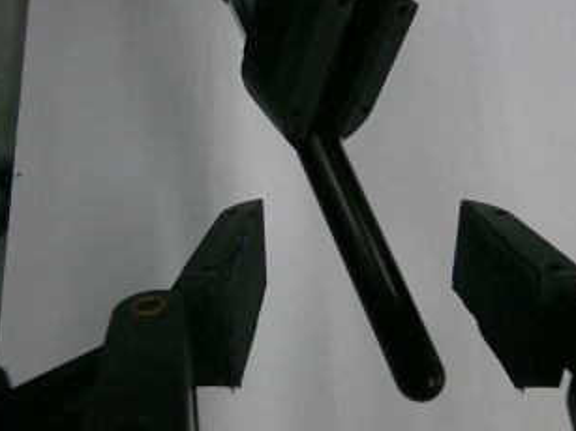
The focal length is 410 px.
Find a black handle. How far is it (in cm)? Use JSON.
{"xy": [402, 334], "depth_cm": 9.2}
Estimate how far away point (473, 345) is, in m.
0.23
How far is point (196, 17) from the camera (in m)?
0.20
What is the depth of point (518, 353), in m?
0.07
